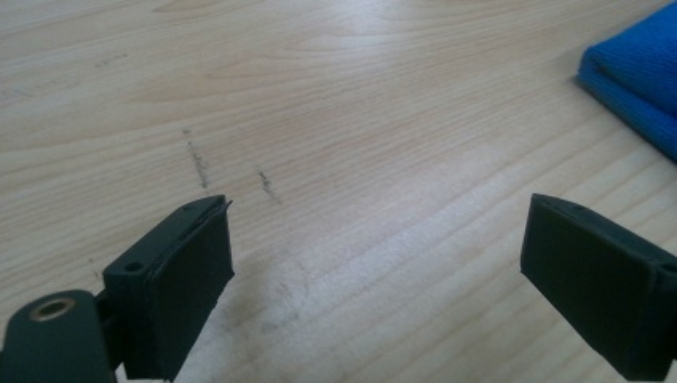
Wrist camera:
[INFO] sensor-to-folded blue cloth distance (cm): 14
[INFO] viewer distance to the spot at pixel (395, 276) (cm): 12
